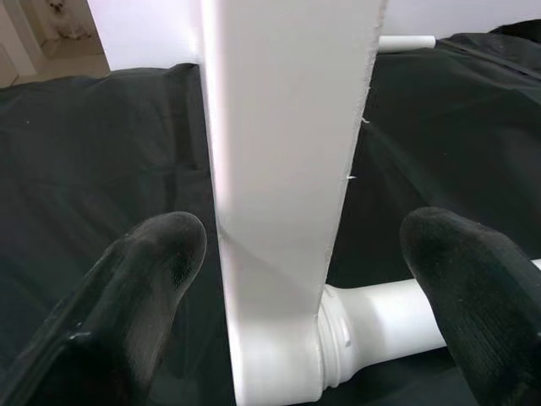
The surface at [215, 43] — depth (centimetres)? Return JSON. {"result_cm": 6.8}
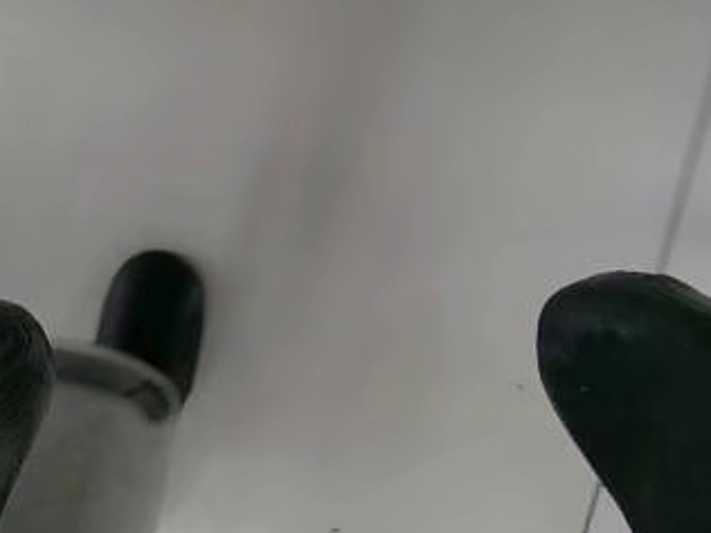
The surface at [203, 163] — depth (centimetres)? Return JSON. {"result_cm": 61.2}
